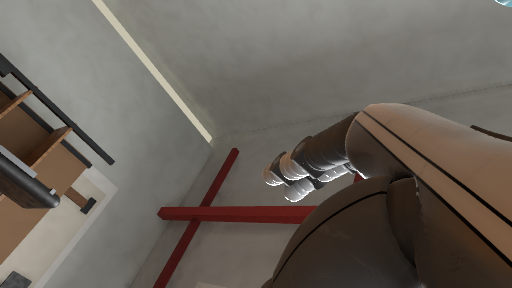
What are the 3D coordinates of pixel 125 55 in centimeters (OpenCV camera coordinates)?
(-223.7, -151.7, 594.0)

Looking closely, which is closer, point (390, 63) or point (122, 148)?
point (390, 63)

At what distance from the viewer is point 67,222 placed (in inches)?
191.66

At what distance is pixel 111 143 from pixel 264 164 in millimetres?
2526

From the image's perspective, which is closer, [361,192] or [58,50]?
[361,192]

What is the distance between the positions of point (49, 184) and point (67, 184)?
21.1cm

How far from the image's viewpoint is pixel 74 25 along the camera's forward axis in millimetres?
5305

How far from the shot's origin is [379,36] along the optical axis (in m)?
4.640

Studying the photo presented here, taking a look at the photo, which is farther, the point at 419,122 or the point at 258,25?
the point at 258,25

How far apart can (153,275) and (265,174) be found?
18.996 feet

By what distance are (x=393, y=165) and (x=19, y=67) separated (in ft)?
18.606

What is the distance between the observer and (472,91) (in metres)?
4.691

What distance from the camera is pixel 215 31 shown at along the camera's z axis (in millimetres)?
5603

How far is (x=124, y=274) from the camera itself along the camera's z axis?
215.24 inches

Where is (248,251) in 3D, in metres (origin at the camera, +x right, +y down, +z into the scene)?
(-0.102, 1.462, 4.713)

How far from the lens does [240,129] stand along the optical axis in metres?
7.177

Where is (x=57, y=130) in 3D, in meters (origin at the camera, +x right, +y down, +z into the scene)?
(-2.424, -0.165, 4.231)

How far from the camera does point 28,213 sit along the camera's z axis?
4.030 meters

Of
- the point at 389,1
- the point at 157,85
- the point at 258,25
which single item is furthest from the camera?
the point at 157,85

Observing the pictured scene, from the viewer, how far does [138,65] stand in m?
6.122

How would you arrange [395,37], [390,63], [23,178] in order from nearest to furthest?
1. [23,178]
2. [395,37]
3. [390,63]

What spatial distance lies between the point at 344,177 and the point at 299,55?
6.509 feet

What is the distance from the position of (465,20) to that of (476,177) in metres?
4.945
